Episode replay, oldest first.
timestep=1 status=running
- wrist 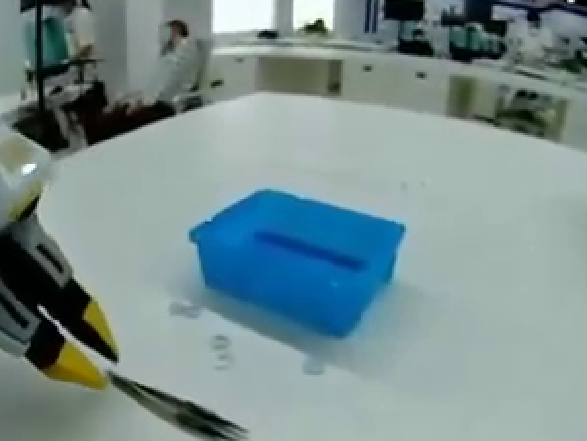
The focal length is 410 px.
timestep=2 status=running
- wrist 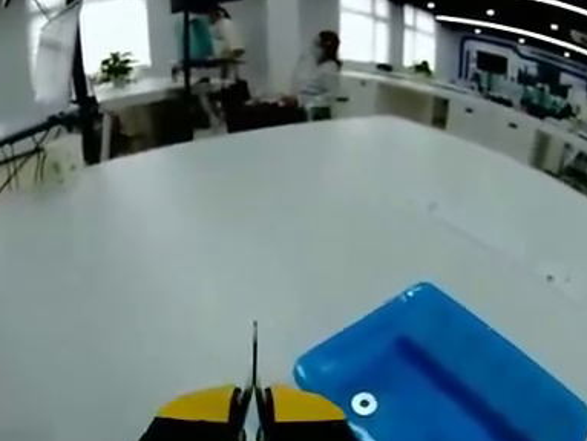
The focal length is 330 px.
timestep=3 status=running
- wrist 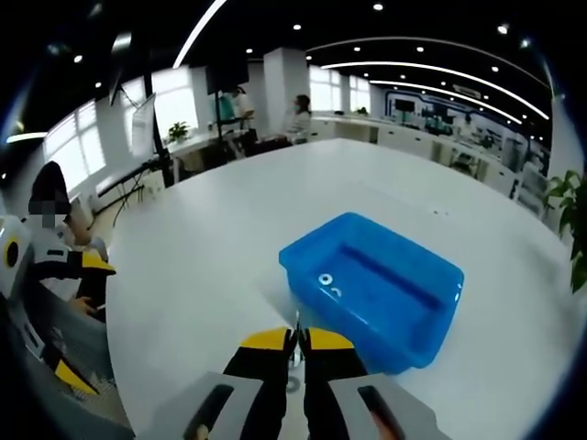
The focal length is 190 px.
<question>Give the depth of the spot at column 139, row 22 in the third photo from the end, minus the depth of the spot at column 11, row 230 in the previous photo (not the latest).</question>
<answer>3.526 m</answer>
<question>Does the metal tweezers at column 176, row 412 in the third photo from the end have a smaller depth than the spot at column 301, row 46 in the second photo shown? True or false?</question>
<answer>true</answer>
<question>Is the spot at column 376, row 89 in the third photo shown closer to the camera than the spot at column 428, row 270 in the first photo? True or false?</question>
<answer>false</answer>
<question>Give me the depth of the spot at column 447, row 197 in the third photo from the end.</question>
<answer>0.559 m</answer>
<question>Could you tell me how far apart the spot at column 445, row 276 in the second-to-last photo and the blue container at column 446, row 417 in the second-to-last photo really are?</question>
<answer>0.161 m</answer>
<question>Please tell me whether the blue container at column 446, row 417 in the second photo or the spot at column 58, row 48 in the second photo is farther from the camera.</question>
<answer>the spot at column 58, row 48 in the second photo</answer>
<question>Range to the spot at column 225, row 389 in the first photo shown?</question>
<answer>0.271 m</answer>
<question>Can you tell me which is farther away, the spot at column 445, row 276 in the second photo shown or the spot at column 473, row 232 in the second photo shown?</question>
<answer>the spot at column 473, row 232 in the second photo shown</answer>
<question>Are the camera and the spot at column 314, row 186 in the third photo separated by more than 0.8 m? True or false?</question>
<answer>false</answer>
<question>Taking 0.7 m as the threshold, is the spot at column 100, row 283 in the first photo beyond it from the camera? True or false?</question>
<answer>false</answer>
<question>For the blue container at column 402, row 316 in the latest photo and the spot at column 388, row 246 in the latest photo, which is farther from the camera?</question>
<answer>the spot at column 388, row 246 in the latest photo</answer>
